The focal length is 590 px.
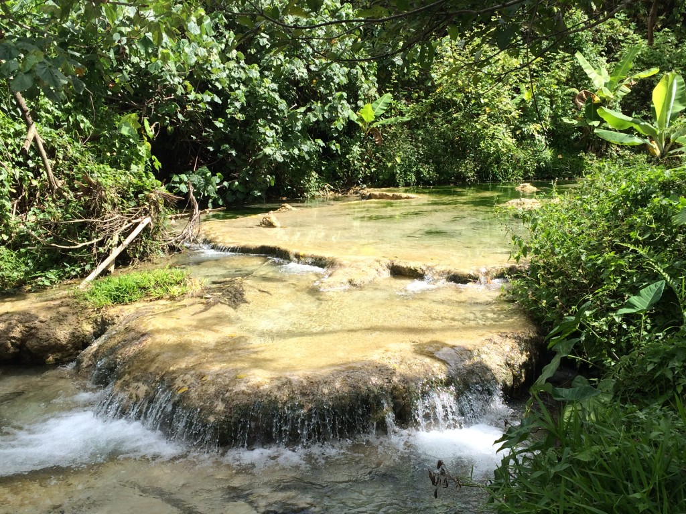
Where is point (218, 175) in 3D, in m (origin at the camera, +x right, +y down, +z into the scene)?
(-2.85, -1.87, 13.48)

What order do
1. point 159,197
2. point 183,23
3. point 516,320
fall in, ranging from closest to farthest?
1. point 183,23
2. point 516,320
3. point 159,197

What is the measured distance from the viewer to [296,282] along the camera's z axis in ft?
24.3

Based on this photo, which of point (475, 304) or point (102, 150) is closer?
point (475, 304)

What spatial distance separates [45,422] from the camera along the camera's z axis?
496cm

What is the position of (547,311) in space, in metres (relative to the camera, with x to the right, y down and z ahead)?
(1.87, 0.50, 5.38)

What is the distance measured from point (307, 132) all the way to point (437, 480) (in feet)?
42.4

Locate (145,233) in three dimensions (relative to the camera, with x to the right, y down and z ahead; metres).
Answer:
(-2.88, -0.35, 8.59)

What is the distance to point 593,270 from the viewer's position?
4.96 metres

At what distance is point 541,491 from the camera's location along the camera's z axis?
8.82ft

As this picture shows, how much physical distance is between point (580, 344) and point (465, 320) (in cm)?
113

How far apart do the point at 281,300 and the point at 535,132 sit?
14853mm

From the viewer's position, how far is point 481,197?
14.5 m

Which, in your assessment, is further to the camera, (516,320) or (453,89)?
(453,89)

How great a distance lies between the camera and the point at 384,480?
3.91m

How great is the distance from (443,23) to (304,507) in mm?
2903

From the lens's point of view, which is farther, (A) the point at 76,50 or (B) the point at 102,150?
(B) the point at 102,150

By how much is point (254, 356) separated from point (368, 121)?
12.9 m

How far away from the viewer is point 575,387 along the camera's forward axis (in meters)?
3.17

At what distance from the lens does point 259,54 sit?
14.2 meters

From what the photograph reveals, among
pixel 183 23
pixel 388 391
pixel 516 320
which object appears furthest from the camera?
pixel 516 320

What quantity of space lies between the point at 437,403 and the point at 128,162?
255 inches

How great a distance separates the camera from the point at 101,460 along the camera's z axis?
4340 millimetres
